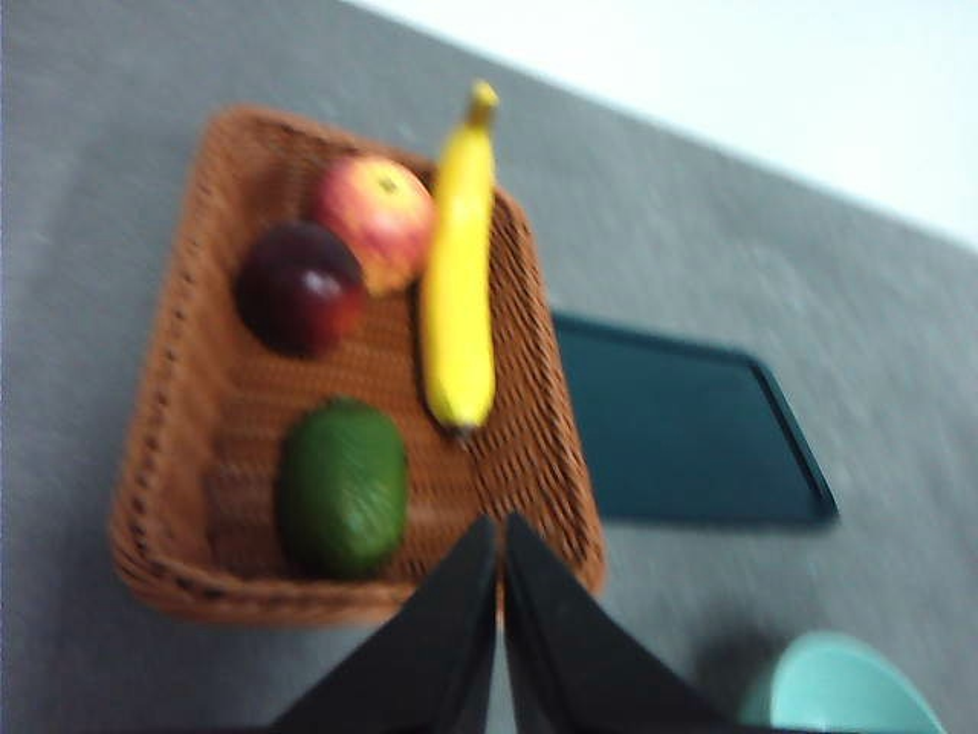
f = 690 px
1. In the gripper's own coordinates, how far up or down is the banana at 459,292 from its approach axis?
25 mm down.
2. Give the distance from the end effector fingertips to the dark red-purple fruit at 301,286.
234 mm.
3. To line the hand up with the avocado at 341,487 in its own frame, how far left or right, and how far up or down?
64 mm to the left and 69 mm down.
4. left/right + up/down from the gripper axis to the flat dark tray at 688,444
129 mm to the right and 147 mm down.
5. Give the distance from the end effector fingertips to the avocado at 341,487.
165 mm.
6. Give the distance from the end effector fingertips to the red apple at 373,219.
271 mm.
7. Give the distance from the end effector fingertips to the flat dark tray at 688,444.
382 mm.
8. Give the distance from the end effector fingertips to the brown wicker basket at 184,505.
195 mm.
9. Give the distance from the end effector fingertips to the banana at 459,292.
275 mm.
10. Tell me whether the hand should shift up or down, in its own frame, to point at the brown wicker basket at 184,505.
Down.
